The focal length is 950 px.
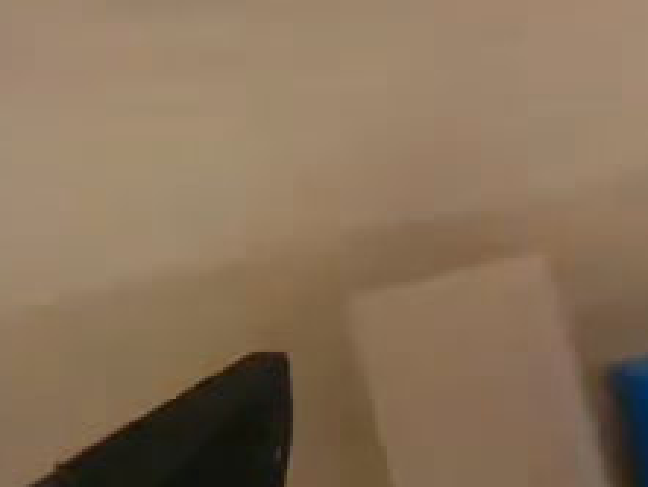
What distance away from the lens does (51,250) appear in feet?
0.51

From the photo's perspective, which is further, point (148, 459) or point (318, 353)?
point (318, 353)

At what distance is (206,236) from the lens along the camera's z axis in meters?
0.15

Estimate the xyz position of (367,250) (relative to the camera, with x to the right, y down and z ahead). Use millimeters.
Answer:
(8, 1, 154)

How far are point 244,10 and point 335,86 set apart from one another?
0.02m

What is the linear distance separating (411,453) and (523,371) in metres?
0.02

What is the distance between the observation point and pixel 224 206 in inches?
6.06

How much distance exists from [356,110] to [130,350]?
53 mm

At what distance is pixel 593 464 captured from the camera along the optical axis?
137mm

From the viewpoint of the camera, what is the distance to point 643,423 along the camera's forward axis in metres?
0.14

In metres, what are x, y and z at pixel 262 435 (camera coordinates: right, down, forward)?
(-0.006, 0.018, 0.093)

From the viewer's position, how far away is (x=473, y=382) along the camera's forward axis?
0.14m

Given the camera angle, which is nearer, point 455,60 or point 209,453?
point 209,453

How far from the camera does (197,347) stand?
0.513 ft

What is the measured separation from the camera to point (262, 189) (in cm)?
15.4

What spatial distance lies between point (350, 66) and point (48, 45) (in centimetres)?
4.7
